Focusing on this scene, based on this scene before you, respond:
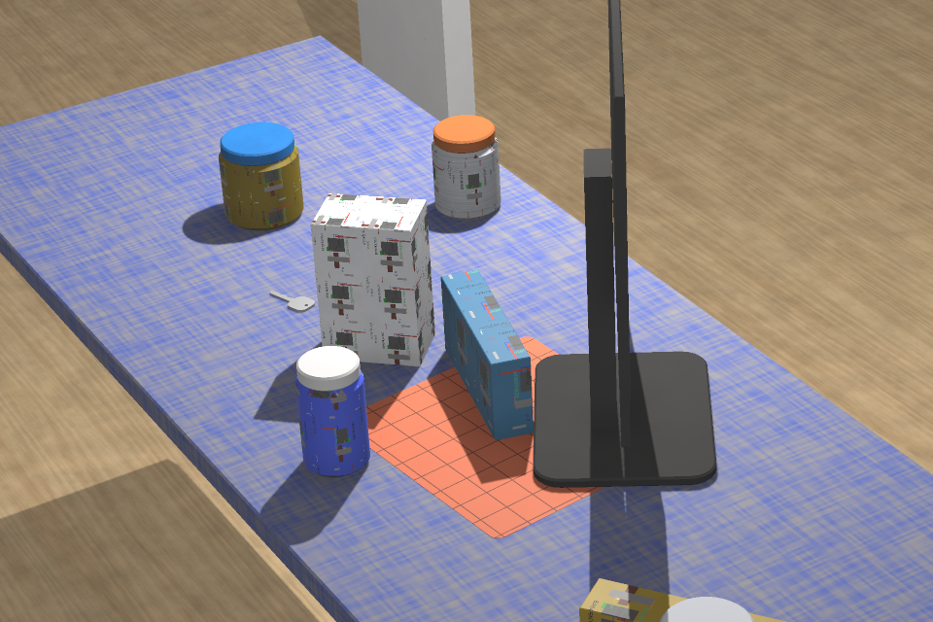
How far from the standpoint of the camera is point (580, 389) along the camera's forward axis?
2.342 m

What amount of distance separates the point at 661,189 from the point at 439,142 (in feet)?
6.337

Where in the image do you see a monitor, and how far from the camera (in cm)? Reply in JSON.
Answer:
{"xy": [657, 378], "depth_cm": 235.1}

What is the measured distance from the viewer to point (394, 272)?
7.740ft

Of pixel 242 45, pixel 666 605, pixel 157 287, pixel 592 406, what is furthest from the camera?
pixel 242 45

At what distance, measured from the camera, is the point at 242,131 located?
2.670 metres

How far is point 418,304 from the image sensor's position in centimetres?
238.4

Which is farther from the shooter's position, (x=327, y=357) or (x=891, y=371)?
(x=891, y=371)

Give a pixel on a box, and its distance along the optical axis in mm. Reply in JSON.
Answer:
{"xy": [487, 355], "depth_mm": 2260}

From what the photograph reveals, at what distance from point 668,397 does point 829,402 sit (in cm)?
15.5

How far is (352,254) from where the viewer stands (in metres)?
2.359

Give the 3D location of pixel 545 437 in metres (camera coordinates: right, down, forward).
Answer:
(0.075, 0.120, 2.273)

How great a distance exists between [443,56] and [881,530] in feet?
7.350

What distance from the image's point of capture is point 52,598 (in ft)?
11.578

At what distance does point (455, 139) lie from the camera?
8.597 feet

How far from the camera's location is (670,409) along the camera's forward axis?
230.3 cm

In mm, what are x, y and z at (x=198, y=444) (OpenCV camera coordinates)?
(-257, 128, 2311)

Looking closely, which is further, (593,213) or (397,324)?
(397,324)

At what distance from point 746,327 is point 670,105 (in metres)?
0.862
